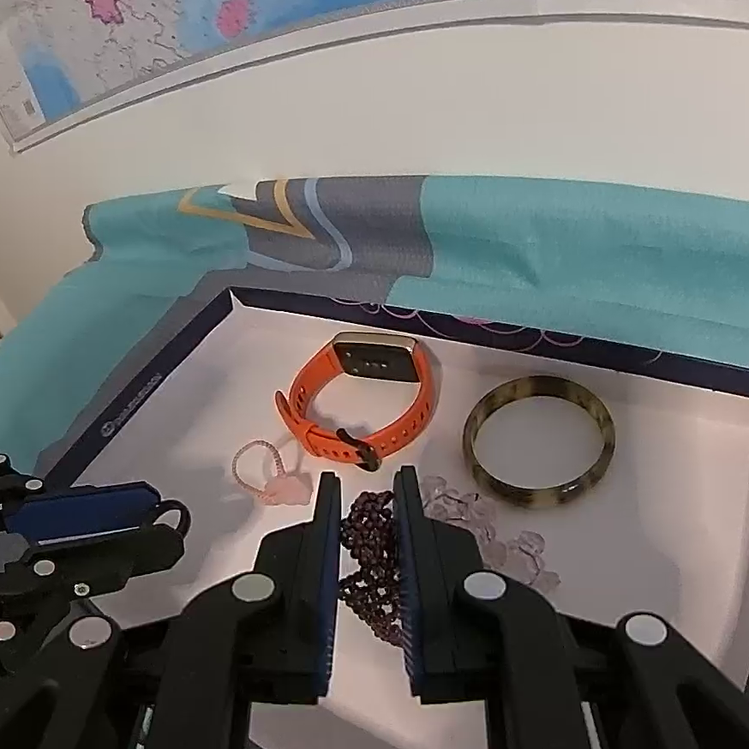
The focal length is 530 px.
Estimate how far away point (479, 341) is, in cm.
23.0
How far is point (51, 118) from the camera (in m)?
0.49
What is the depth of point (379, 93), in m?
0.29
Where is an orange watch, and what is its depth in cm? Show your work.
Position in the image: (357, 355)
Edge pixels: (304, 448), (422, 347)
Size in pixels = sqrt((422 - 304)^2 + (448 - 347)^2) = 155 px
Physical size ≈ 6.8 cm
Distance = focal length * physical size / size in pixels = 530 * 6.8 / 155 = 23.3 cm
